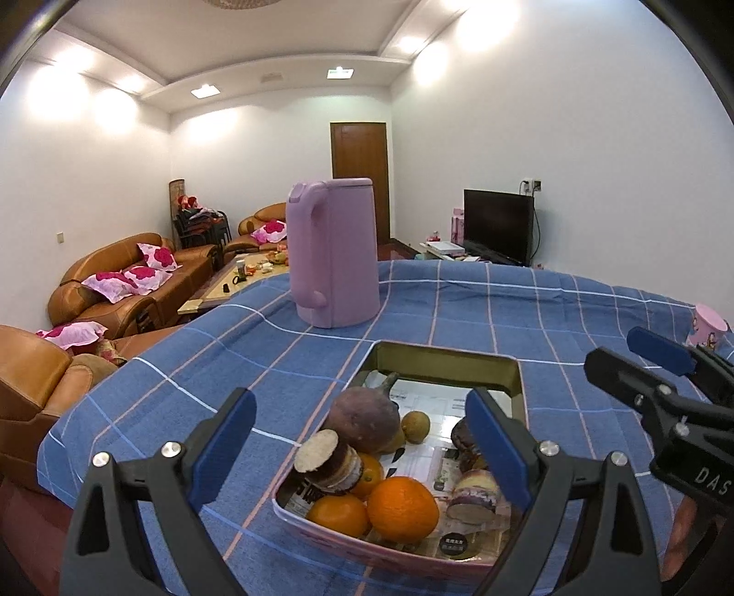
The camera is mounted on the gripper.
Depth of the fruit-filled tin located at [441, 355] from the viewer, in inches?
10.7
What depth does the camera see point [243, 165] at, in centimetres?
355.0
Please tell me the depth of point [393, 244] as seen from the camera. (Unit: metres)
4.466
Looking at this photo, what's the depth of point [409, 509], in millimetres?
127
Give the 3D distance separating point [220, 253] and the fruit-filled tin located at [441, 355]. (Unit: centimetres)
359.8
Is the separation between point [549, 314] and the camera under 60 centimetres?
yes
